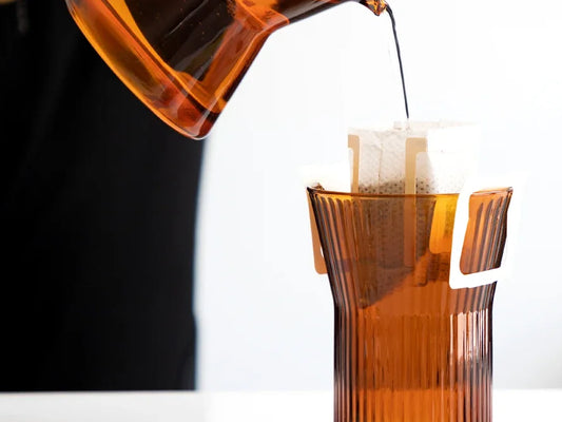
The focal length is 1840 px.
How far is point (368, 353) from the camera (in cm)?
80.0
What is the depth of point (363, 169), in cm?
80.0
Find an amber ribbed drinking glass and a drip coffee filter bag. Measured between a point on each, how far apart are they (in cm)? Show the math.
Amber ribbed drinking glass: at (409, 330), depth ≈ 79.3 cm
Drip coffee filter bag: at (404, 216), depth ≈ 78.6 cm
Gap across the image ≈ 4.9 cm
Depth gap = 79.3 - 78.6 = 0.7 cm
Total distance = sqrt(gap across the image^2 + depth gap^2) = sqrt(4.9^2 + 0.7^2) = 4.9 cm
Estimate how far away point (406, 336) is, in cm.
79.3
